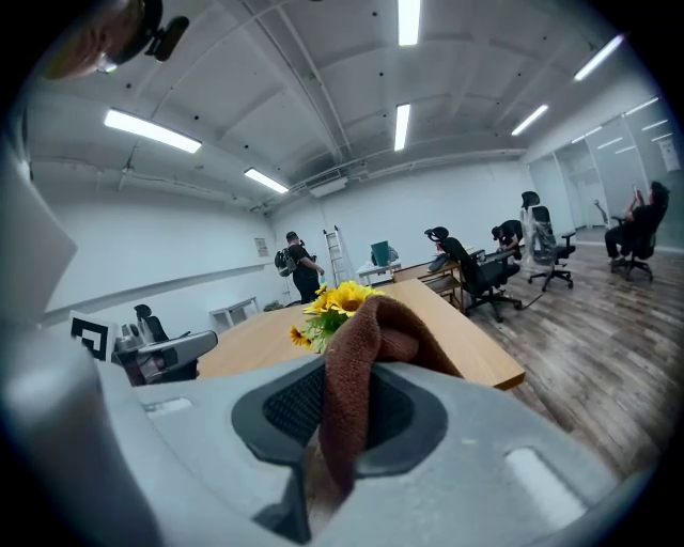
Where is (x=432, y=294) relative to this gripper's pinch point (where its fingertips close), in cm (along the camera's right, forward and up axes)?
(36.6, 49.4, -3.3)

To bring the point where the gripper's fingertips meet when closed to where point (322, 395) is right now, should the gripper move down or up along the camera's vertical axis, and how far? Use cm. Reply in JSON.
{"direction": "down", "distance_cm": 2.3}

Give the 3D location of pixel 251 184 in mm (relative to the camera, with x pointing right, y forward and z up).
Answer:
(-2139, 3202, 2080)

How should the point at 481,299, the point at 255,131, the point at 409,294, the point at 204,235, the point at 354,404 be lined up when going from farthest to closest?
the point at 204,235
the point at 255,131
the point at 481,299
the point at 409,294
the point at 354,404

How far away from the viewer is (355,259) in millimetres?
4405

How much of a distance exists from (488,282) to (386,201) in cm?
342.1

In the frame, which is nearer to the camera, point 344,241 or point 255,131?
point 255,131

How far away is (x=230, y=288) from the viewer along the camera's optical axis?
3.062m

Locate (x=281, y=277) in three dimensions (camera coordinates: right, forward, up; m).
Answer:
(-1.912, 4.827, -0.131)

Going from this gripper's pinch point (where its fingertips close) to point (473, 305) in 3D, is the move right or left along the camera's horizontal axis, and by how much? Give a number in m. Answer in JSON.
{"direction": "right", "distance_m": 1.450}

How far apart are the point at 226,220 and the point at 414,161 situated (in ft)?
15.181

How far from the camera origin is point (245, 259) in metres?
3.590

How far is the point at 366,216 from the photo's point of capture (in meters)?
4.184

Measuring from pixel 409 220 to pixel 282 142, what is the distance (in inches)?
134.75

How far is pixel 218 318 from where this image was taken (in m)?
2.627

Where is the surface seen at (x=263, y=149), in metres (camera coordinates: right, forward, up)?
(-1.532, 2.464, 2.388)

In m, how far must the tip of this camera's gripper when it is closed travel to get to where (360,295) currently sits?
0.225

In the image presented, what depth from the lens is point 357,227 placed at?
4.278 meters

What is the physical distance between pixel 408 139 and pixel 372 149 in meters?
0.928

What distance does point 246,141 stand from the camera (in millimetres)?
2106

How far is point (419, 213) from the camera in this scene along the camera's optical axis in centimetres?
382.4

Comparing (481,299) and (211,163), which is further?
(211,163)

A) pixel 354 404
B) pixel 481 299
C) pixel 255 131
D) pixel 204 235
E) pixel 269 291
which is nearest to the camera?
pixel 354 404

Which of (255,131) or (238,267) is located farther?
(238,267)

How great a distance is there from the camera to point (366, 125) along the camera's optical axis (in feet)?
8.852

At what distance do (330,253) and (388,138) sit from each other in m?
3.404

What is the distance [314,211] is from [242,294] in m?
2.975
